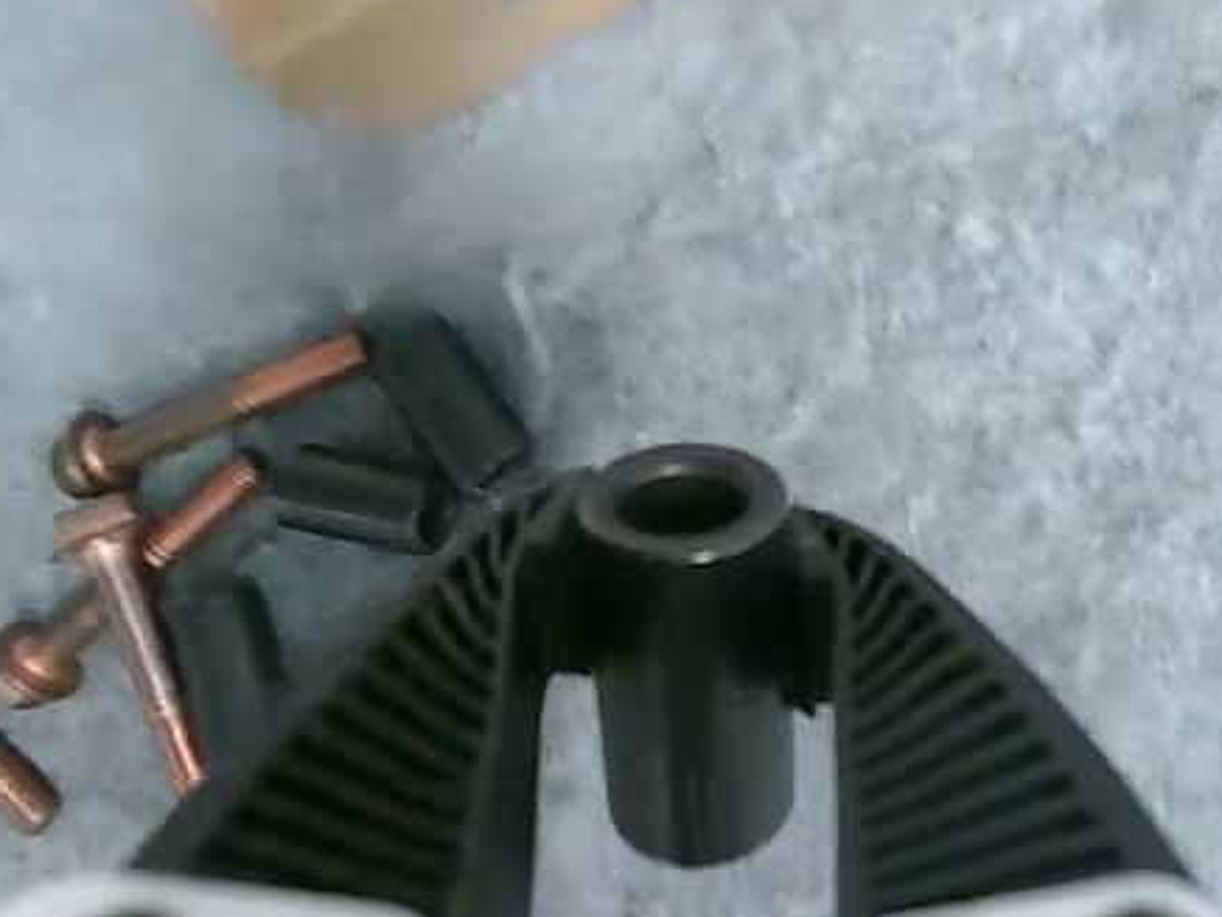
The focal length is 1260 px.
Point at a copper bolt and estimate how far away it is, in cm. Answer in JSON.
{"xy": [99, 452], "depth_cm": 27.0}
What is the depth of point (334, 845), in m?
0.081
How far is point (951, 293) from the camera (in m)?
0.232
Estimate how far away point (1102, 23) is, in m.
0.231
